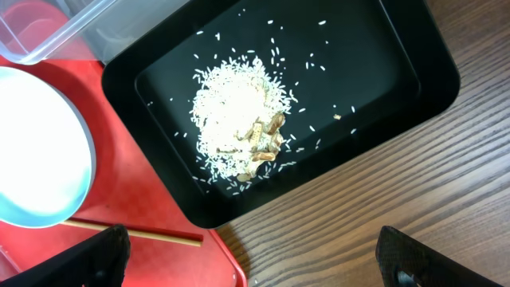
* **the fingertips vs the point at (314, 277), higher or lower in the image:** higher
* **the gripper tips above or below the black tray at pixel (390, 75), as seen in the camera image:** below
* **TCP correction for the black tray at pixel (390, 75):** right 13 centimeters and up 3 centimeters
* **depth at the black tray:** 24 centimeters
